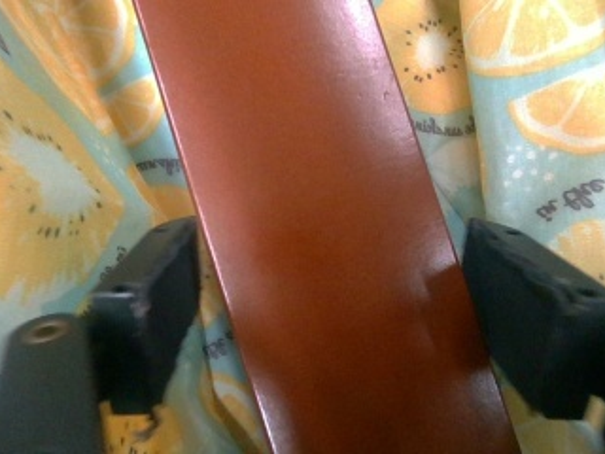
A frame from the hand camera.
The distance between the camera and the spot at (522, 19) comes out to 9.9 cm.
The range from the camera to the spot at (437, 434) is 8.2 cm.
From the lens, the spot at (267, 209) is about 8.1 cm away.
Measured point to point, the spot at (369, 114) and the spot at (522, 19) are 5.0 cm apart.
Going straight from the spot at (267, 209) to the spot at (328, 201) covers 1.2 cm.
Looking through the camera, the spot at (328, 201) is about 8.3 cm away.
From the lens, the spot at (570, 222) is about 9.0 cm away.
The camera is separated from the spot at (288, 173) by 8.1 cm.
